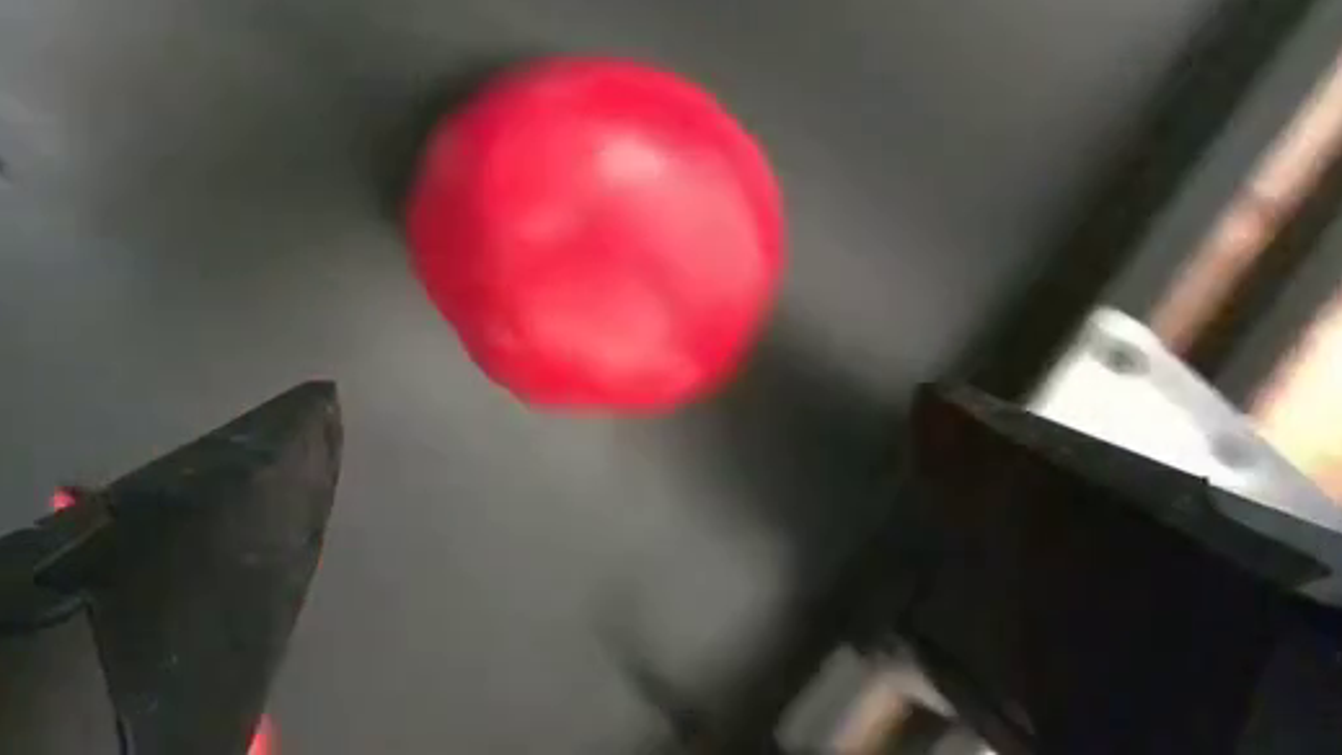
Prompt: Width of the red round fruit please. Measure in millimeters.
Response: 72 mm

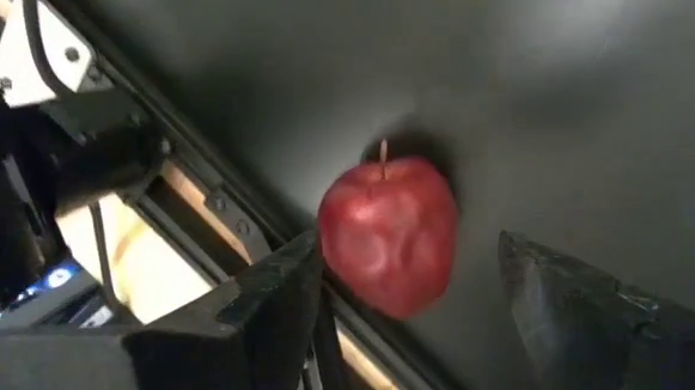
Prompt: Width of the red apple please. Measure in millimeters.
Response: 71 mm

